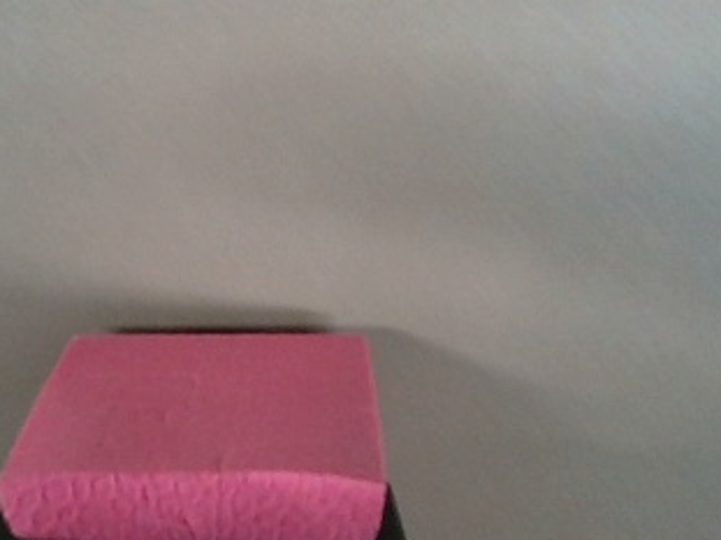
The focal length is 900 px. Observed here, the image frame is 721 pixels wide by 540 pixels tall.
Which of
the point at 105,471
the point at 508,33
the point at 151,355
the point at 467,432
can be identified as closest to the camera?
the point at 105,471

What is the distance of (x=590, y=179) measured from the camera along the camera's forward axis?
0.194m

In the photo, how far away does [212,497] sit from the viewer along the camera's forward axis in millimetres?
127

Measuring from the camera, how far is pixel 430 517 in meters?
0.213

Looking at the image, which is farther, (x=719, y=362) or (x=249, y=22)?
(x=719, y=362)

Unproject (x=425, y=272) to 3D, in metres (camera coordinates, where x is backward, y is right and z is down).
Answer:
(-0.197, 0.014, 0.000)

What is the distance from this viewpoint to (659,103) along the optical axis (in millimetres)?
191

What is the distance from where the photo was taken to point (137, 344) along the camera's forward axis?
0.165 m

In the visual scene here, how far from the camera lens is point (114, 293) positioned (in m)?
0.192

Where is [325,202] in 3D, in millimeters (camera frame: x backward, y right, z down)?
(-191, -8, -14)

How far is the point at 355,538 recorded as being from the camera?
0.131 m

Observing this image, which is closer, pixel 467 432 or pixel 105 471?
pixel 105 471

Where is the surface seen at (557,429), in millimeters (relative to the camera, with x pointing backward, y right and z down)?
(-210, 44, 36)

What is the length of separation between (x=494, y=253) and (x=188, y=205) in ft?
0.217

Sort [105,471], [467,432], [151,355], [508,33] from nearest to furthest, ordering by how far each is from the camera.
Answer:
[105,471] < [151,355] < [508,33] < [467,432]

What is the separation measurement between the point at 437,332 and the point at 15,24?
111 millimetres

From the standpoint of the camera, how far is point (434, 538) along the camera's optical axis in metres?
0.215

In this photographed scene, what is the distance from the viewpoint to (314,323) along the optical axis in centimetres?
19.8

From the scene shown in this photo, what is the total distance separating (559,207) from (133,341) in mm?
93

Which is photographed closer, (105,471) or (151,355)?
(105,471)

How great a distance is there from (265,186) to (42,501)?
85 mm

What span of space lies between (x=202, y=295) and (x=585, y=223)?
0.083 m

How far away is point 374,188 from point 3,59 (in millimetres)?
82
